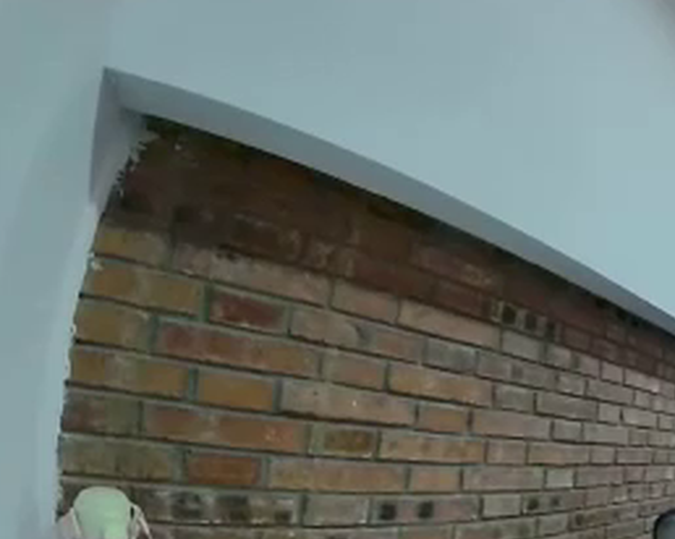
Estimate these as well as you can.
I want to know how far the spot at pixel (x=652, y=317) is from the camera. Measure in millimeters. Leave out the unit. 847
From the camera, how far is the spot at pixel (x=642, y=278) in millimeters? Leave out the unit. 760
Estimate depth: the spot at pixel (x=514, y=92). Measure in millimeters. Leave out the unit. 699
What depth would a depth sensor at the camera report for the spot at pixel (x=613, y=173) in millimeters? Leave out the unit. 783
